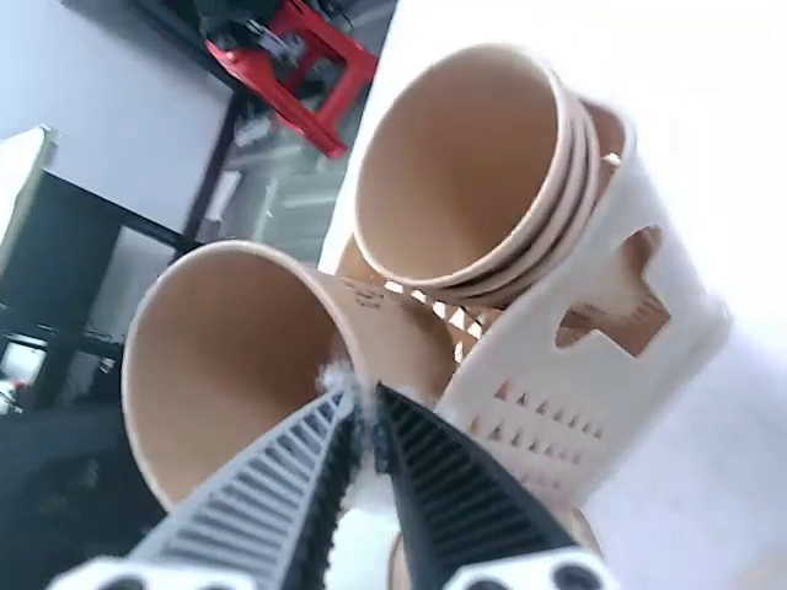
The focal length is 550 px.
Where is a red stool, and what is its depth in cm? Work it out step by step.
Pixel: (250, 66)
Edge pixels: (269, 105), (333, 27)
Apparent size = √((333 − 269)² + (105 − 27)²) = 101 px
Physical size ≈ 30.3 cm
Distance from the camera = focal length × physical size / apparent size = 550 × 30.3 / 101 = 165.0 cm
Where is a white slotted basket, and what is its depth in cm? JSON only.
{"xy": [563, 377], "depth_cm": 20.6}
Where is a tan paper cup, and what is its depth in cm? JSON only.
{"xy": [469, 154], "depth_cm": 19.8}
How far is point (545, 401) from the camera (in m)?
0.208
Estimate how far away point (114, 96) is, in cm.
193.0
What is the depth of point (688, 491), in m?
0.251
